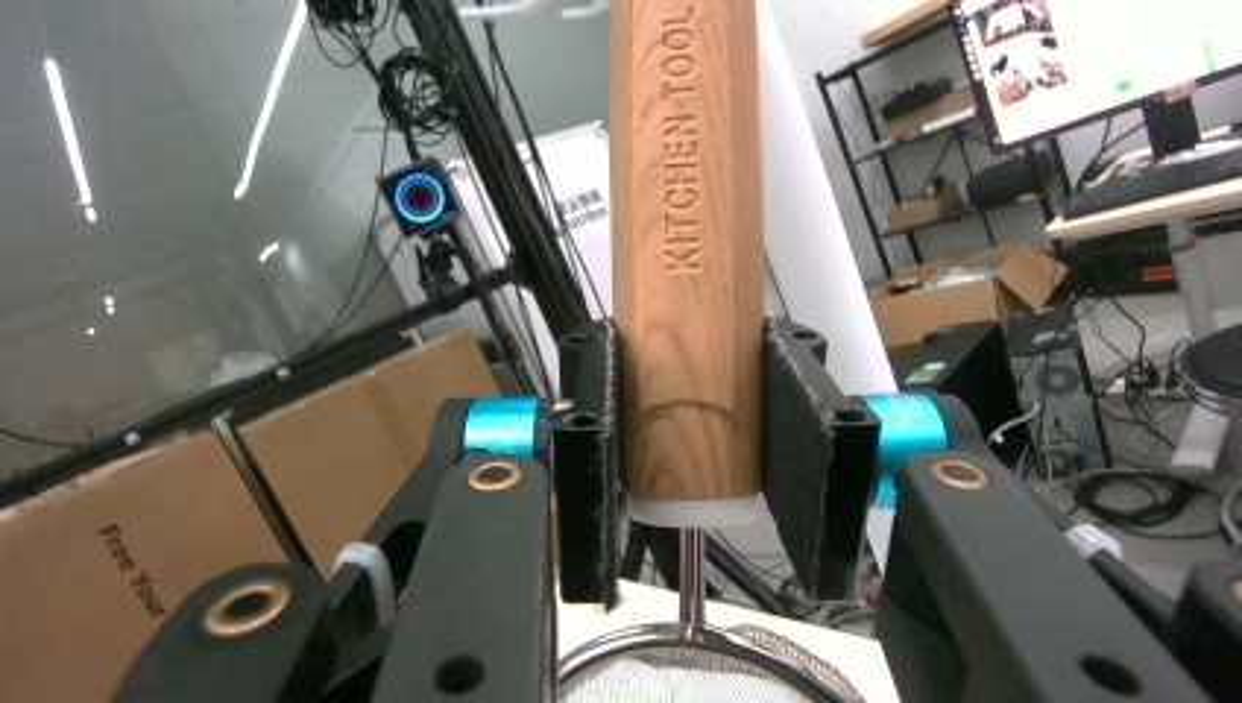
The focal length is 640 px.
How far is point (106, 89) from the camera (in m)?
2.27
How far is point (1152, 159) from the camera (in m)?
1.30
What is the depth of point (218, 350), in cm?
235.2
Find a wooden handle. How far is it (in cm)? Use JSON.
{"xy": [686, 165], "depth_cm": 11.2}
